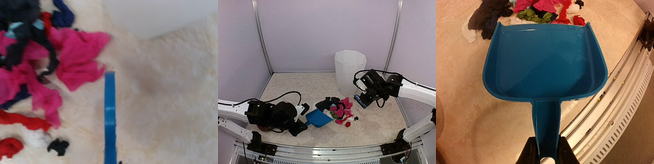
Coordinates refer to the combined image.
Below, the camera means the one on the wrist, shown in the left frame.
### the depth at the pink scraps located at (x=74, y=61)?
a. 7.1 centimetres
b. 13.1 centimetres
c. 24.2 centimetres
c. 24.2 centimetres

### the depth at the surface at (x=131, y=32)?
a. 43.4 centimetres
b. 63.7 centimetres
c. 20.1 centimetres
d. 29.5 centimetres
d. 29.5 centimetres

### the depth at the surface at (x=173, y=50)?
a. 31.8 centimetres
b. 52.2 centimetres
a. 31.8 centimetres

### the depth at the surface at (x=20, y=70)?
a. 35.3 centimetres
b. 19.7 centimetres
b. 19.7 centimetres

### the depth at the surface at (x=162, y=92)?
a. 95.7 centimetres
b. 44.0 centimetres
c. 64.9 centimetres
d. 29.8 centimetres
d. 29.8 centimetres

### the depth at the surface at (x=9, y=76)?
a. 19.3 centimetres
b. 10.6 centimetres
a. 19.3 centimetres

